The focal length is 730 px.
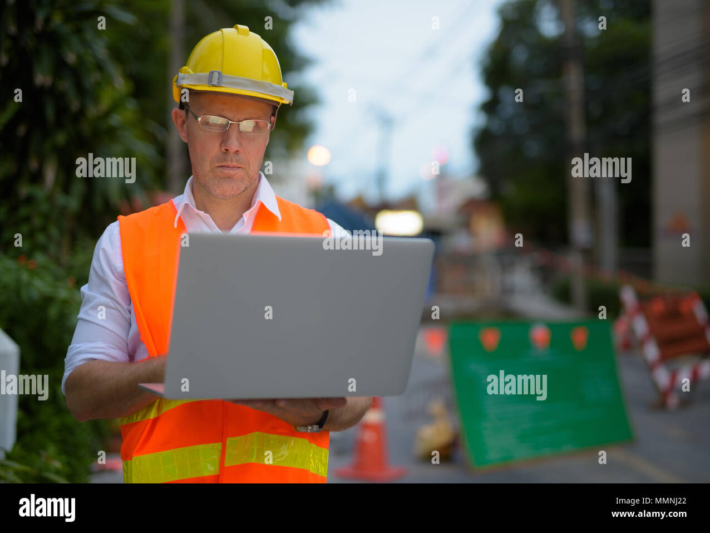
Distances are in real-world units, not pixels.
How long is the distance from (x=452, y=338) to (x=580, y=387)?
1421 millimetres

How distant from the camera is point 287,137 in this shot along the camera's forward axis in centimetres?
1895

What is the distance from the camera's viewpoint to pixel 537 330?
729 centimetres

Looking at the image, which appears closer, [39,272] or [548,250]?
[39,272]

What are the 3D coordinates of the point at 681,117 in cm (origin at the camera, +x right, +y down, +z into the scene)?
(955, -437, 2151)

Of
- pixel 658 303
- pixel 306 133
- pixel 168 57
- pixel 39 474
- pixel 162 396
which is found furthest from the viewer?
pixel 306 133

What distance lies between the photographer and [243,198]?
216 centimetres

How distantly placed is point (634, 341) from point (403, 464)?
10.4 m

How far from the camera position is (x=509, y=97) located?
36367mm

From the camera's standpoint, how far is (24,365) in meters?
4.48

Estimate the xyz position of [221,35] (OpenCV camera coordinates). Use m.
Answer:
(-0.37, -0.64, 2.05)

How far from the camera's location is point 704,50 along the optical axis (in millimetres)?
17338

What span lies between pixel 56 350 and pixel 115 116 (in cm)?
200

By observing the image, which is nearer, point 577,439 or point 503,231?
point 577,439

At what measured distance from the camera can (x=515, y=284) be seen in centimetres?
3068

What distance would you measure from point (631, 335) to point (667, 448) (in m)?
8.67

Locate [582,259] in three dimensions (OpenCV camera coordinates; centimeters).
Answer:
(601, -18, 1936)

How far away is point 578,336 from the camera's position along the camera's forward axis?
745cm

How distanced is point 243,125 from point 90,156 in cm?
380

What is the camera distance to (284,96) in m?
2.05

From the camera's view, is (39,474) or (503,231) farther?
(503,231)

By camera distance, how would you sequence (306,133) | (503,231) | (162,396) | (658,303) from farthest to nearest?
1. (503,231)
2. (306,133)
3. (658,303)
4. (162,396)

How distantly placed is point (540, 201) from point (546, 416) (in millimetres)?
29221
